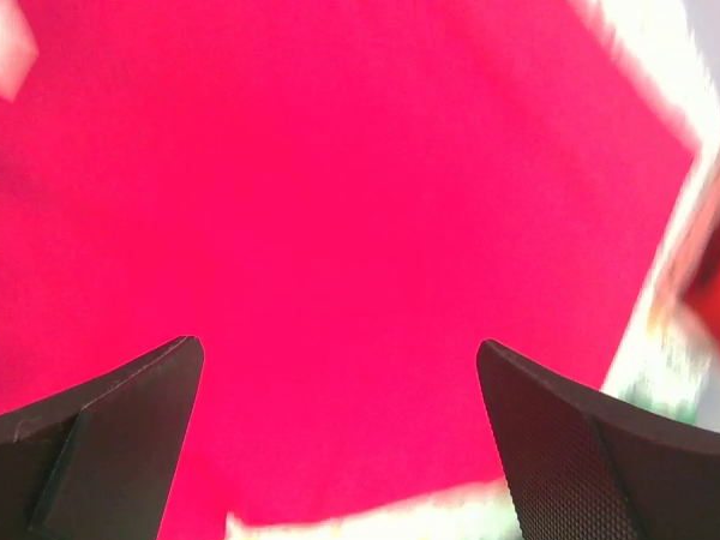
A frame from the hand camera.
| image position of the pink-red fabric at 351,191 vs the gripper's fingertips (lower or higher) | higher |
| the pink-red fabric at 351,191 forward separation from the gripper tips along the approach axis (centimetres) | 15.1 |
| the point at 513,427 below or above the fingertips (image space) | below |
